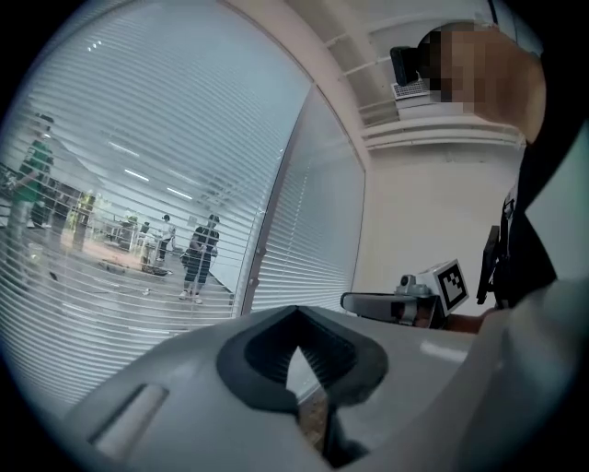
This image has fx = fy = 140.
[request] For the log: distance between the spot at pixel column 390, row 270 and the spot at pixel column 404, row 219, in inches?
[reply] 21.1 in.
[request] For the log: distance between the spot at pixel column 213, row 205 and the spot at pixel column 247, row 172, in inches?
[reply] 6.5 in.
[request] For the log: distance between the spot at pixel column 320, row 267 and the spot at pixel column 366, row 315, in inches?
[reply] 26.2 in.
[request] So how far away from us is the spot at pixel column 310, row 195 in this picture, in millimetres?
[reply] 717 mm.
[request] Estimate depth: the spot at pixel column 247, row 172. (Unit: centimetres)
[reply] 45.0 cm.
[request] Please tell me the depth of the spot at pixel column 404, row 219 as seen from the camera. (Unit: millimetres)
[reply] 1201 mm.
